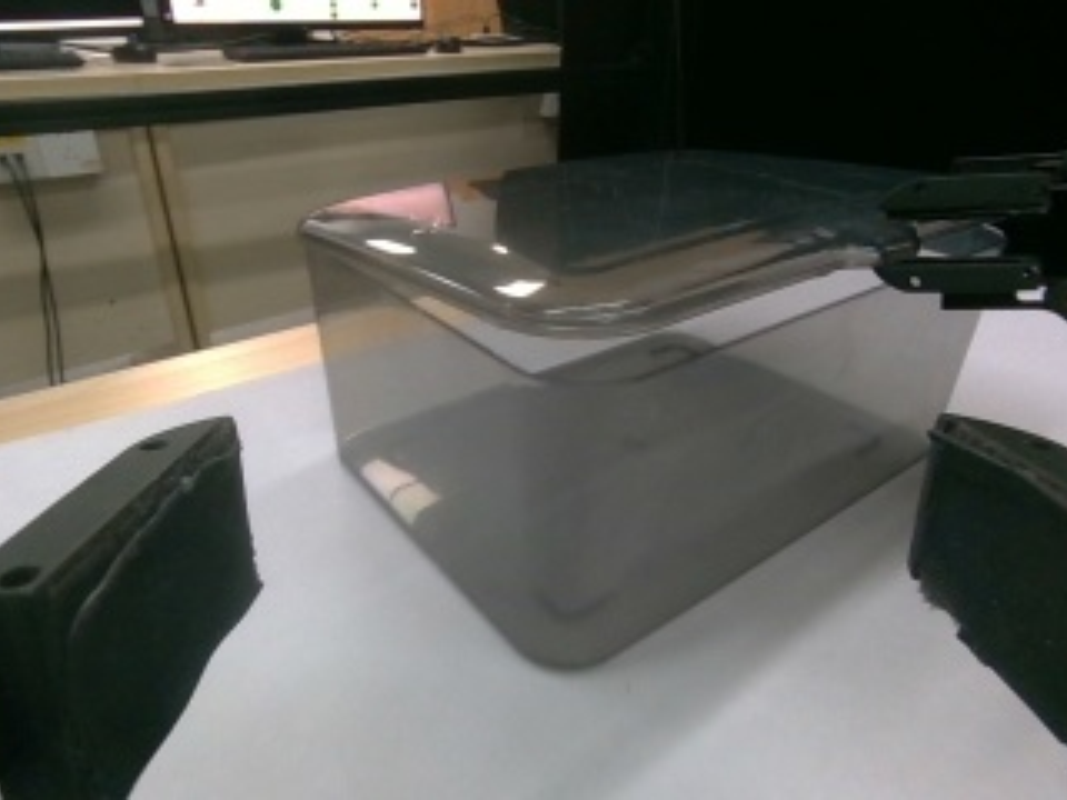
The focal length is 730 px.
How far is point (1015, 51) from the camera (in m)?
1.03
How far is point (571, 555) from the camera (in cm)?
19.2
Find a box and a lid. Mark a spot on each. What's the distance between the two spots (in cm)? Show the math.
Box: pixel (638, 375), depth ≈ 16.8 cm
Lid: pixel (598, 245), depth ≈ 20.4 cm
Offset in the image plane ≈ 3.8 cm
Depth offset = 20.4 - 16.8 = 3.6 cm
Total distance = √(offset in the image plane² + depth offset²) = √(3.8² + 3.6²) = 5.2 cm
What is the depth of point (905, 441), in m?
0.29
